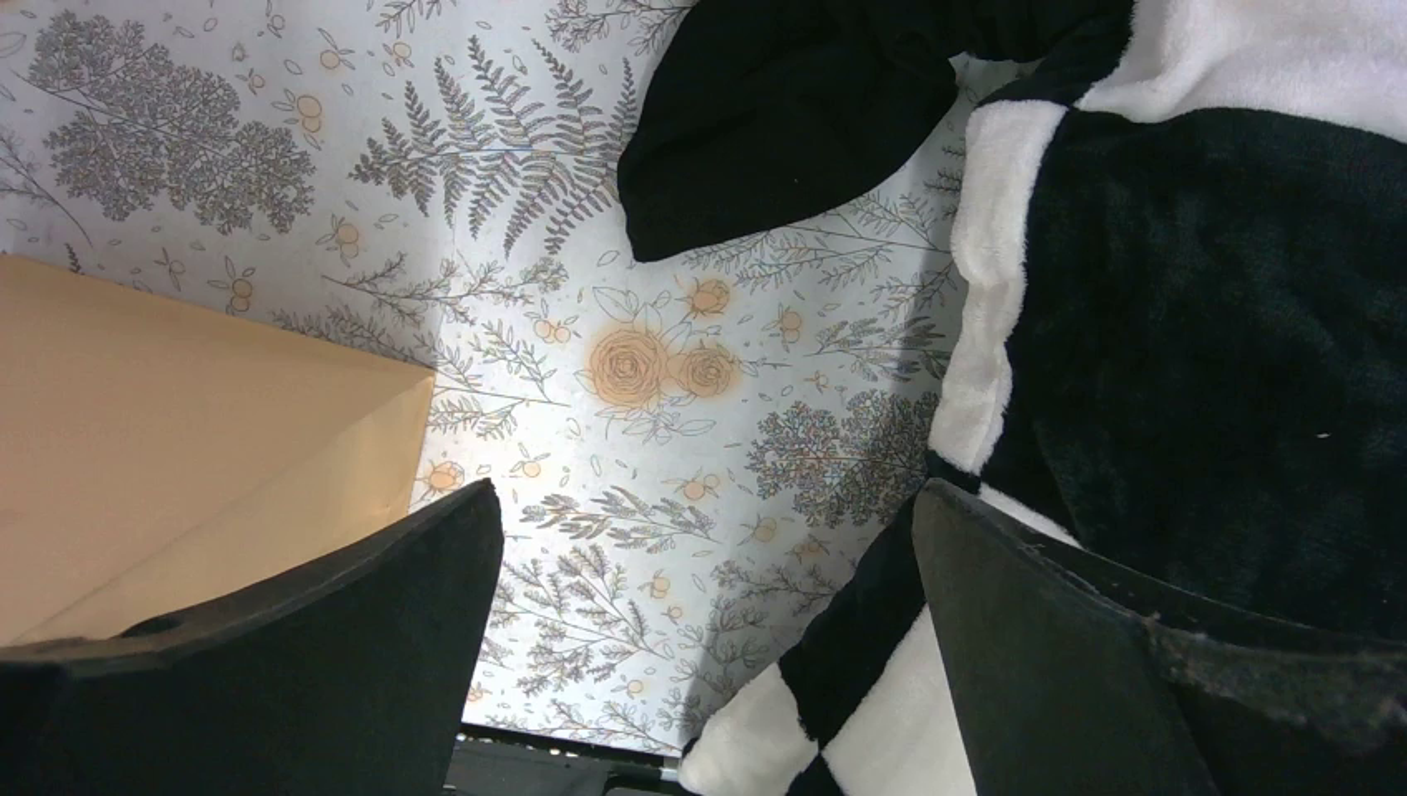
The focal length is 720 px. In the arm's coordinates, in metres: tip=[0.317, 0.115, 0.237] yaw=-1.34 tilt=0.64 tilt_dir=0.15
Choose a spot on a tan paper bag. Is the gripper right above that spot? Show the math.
Tan paper bag: pixel (213, 435)
Going straight down, the gripper lands at: (686, 336)
Offset right in the image ≈ -0.153 m
Offset up in the image ≈ -0.008 m
Image right, in the arm's axes = (cos(yaw), sin(yaw)) = (cos(-1.34), sin(-1.34)) = (0.229, -0.973)
Image up, in the arm's axes = (-sin(yaw), cos(yaw)) = (0.973, 0.229)
Move = offset right × image right + offset up × image up = -0.153 × (0.229, -0.973) + (-0.008) × (0.973, 0.229) = (-0.043, 0.147) m
Target = tip + move = (0.317, 0.115) + (-0.043, 0.147) = (0.274, 0.262) m
Distance to move = √((-0.043)² + 0.147²) = 0.153 m
Lined up (within 0.02 m)? 0.153 ≥ 0.02, so no
